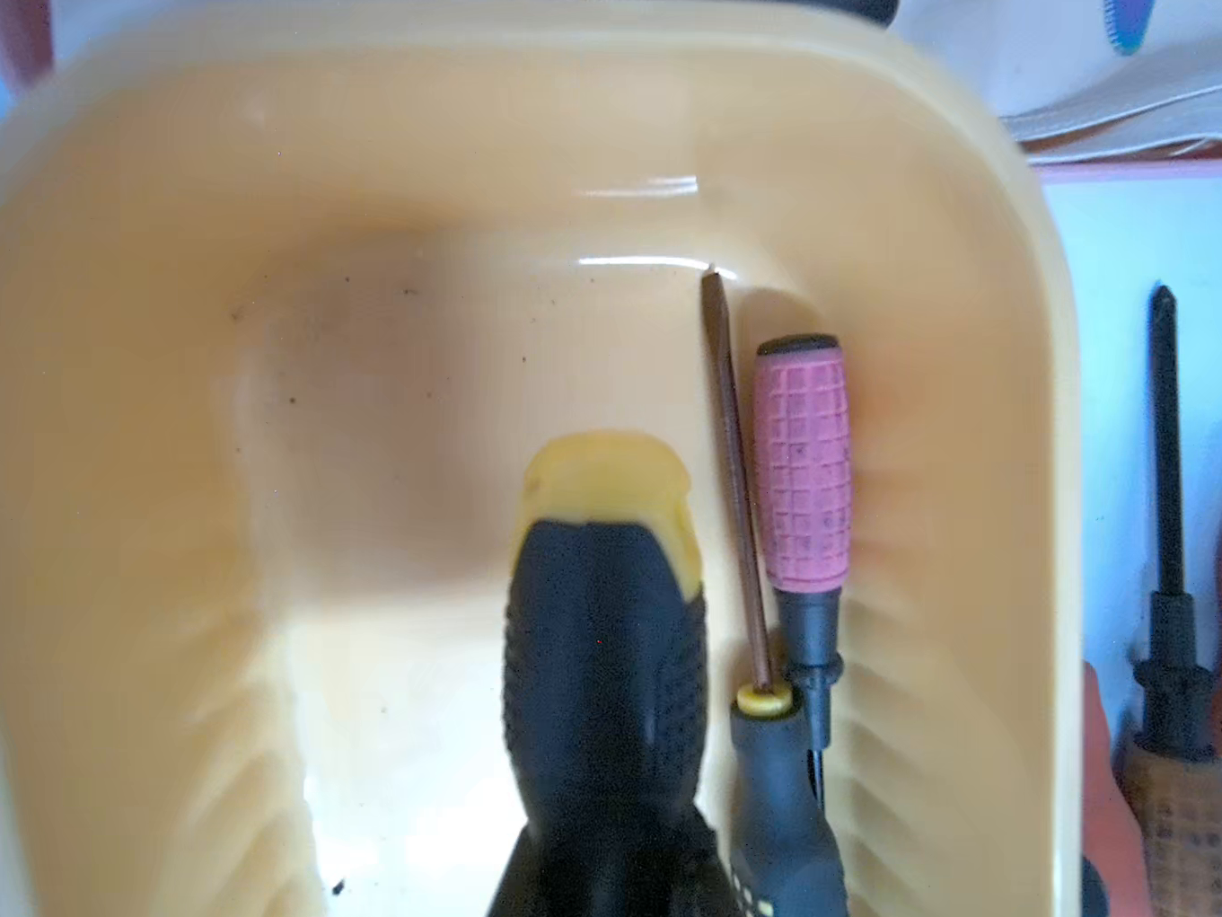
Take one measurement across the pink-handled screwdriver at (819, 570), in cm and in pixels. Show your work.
True size ≈ 1.8 cm
Edge pixels: (768, 572), (848, 569)
Size in the image = √((848 − 768)² + (572 − 569)²) = 80 px
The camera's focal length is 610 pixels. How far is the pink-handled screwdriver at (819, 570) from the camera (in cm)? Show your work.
Distance from the camera = focal length × true size ÷ size in the image = 610 × 1.8 ÷ 80 = 13.7 cm
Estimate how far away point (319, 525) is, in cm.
14.0
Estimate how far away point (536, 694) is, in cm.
7.4
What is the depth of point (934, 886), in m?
0.13
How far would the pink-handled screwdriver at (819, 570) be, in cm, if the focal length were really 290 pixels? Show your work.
Distance from the camera = focal length × true size ÷ size in the image = 290 × 1.8 ÷ 80 = 6.5 cm
